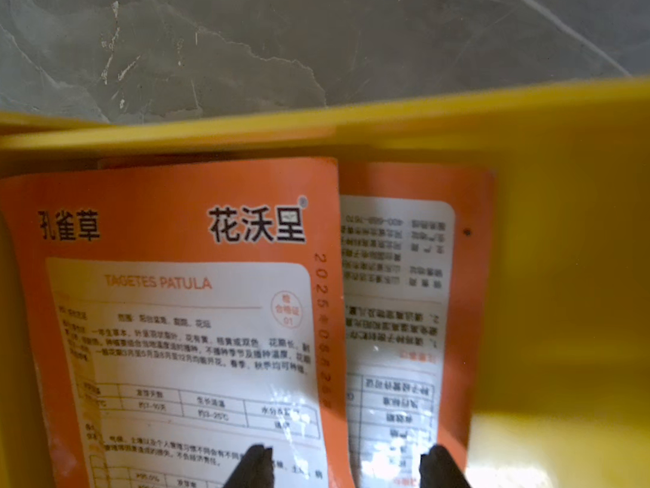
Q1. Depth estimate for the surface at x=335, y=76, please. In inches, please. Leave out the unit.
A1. 10.3

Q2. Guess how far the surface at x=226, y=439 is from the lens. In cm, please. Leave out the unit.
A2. 12.4

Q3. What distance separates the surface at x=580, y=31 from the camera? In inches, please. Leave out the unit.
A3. 8.0

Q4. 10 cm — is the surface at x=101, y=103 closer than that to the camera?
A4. No.

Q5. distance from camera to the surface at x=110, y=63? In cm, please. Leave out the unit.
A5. 33.7

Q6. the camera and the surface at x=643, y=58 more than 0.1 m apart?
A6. Yes.

